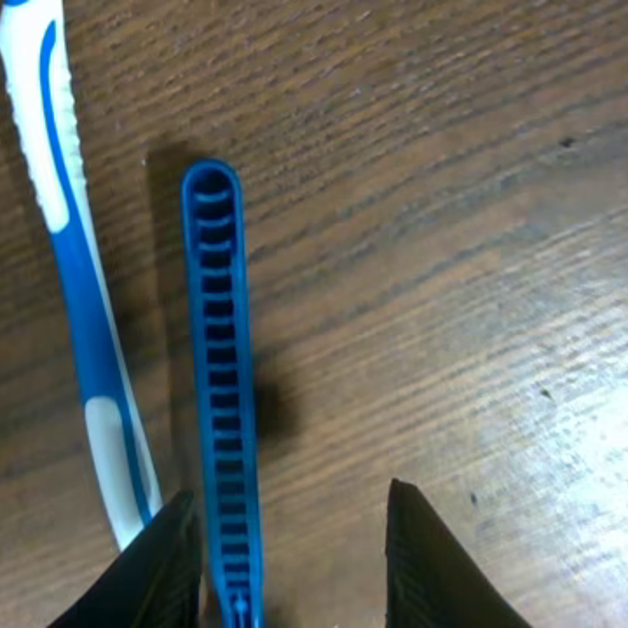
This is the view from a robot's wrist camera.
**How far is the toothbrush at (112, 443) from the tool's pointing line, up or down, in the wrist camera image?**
0.002 m up.

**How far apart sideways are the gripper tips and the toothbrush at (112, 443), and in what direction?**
0.031 m to the left.

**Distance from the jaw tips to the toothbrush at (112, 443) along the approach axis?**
0.017 m.

